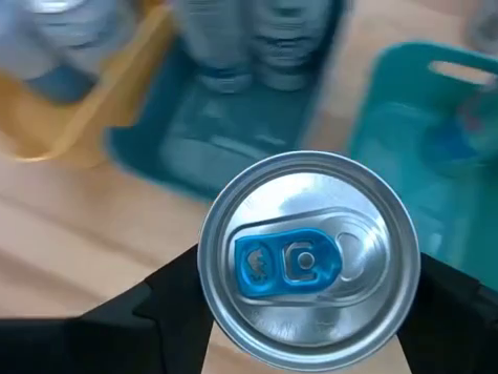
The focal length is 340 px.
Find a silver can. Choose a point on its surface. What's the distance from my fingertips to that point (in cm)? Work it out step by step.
Where the fingertips would meet: at (301, 249), depth ~ 10.9 cm
Silver can: at (307, 252), depth ~ 8.2 cm
Forward = object depth - fingertip depth = 8.2 - 10.9 = -2.7 cm
Right of the fingertips ~ -0.1 cm
Down from the fingertips ~ -0.4 cm
Total distance = sqrt(forward**2 + right**2 + down**2) = sqrt((-2.7)**2 + (-0.1)**2 + (-0.4)**2) = 2.7 cm
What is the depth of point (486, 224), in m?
0.28
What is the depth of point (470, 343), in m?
0.06
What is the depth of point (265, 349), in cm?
7.9
